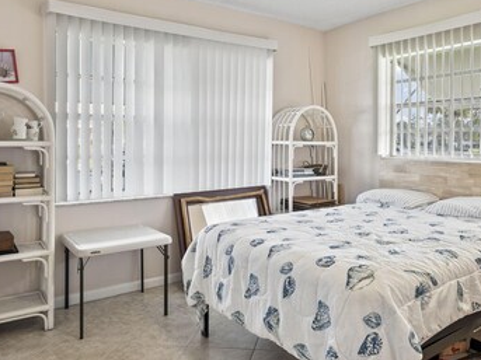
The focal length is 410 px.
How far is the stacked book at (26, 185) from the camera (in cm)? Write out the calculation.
Edges: (12, 188), (44, 188)
Physical span ~ 21.7 cm
Span in the image = 44 - 12 = 32 px
Depth = focal length * physical span / span in the image = 410 * 21.7 / 32 = 278.0 cm
